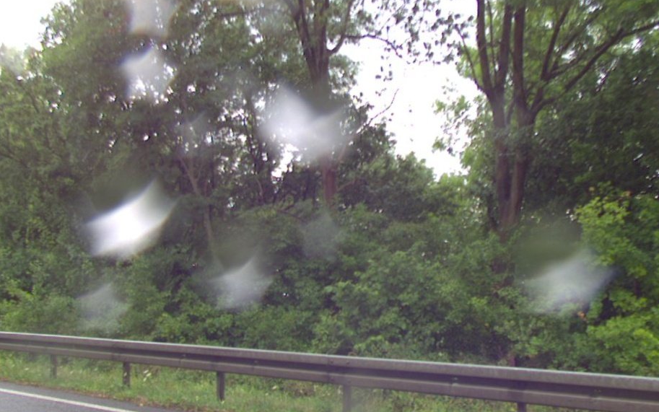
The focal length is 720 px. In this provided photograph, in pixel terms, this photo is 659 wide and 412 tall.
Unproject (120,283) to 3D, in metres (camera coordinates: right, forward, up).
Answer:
(-4.53, 15.26, -1.61)

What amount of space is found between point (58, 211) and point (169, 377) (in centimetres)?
841

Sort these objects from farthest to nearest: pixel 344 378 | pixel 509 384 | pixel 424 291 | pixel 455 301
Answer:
pixel 424 291 > pixel 455 301 > pixel 344 378 > pixel 509 384

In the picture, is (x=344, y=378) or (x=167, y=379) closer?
(x=344, y=378)

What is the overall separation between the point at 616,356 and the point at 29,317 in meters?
11.5

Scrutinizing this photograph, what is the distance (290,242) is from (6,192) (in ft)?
40.0

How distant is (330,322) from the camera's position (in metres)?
11.5

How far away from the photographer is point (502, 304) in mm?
10218

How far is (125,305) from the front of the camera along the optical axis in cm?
1588

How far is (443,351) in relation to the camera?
10.4 meters

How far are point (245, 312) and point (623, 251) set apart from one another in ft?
22.1

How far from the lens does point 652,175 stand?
39.4 ft

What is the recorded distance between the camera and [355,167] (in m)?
18.9

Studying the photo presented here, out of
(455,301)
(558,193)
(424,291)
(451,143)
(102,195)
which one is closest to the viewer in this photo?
(455,301)

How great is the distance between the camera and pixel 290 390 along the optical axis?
10279 millimetres

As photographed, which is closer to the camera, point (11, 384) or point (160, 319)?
point (11, 384)

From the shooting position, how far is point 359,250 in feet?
42.1

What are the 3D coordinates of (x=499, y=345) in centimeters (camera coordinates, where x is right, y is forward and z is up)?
(291, 1243, -235)

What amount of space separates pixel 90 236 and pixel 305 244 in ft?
24.6

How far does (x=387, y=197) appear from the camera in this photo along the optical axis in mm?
18000

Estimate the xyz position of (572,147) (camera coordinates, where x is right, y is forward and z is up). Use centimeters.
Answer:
(406, 1251, 93)

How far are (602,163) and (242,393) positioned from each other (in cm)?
643

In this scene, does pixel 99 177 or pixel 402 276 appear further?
pixel 99 177
